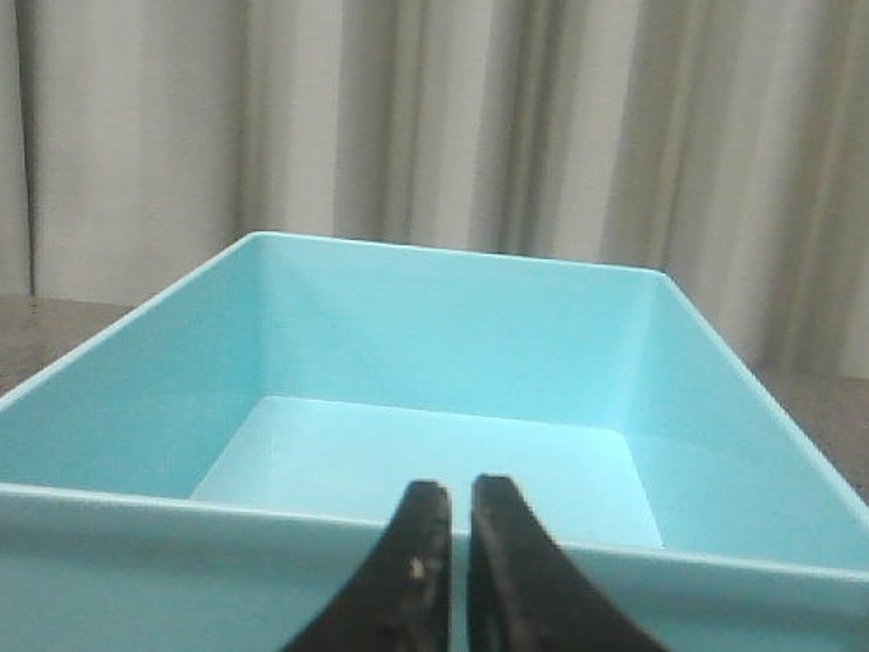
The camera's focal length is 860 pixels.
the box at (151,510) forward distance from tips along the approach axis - 3 in
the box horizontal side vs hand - left
